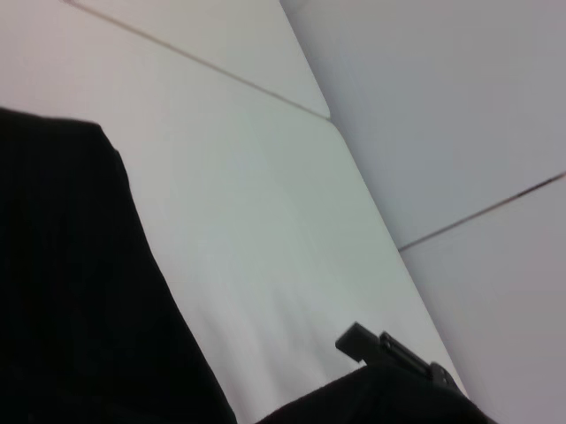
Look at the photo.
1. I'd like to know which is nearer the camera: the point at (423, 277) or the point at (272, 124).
point at (272, 124)
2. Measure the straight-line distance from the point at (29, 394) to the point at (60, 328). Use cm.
2.9
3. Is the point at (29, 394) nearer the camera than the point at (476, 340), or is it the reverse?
point at (29, 394)
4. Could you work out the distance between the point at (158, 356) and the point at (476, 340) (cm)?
51.4
